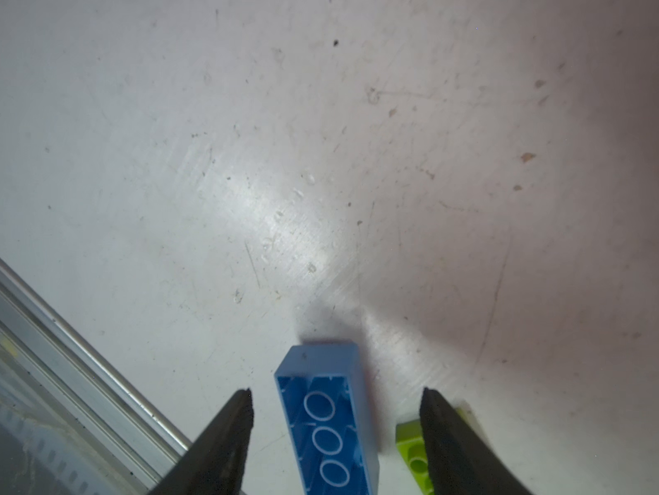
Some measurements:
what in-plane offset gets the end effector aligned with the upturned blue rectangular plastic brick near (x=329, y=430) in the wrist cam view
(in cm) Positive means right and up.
(+0.0, -2.4)
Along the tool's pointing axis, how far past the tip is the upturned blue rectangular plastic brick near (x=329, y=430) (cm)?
0.7
